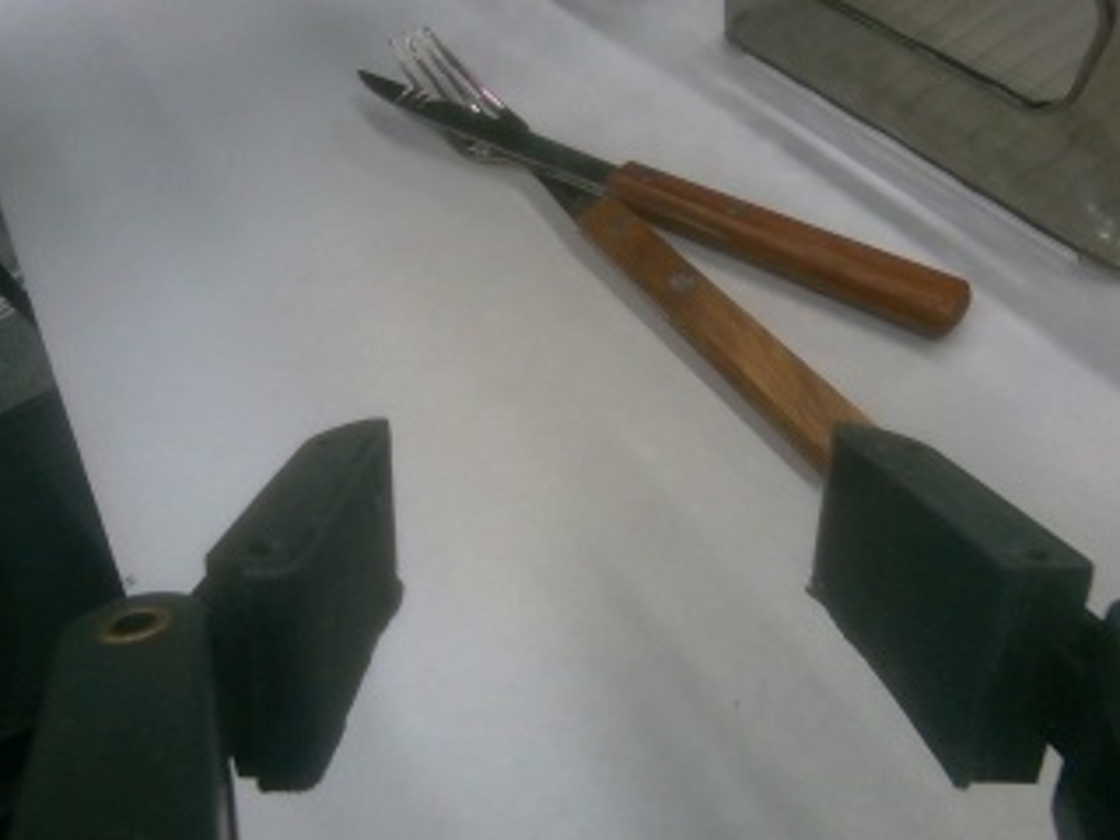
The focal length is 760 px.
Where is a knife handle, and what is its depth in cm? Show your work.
Pixel: (908, 292)
Endpoints: (606, 185), (965, 314)
Span in the image = sqrt((965 - 606)^2 + (314 - 185)^2) = 381 px
Actual span ≈ 9.8 cm
Depth = focal length * actual span / span in the image = 760 * 9.8 / 381 = 19.5 cm
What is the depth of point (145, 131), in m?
0.282
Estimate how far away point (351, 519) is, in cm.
8.2
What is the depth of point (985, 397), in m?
0.177
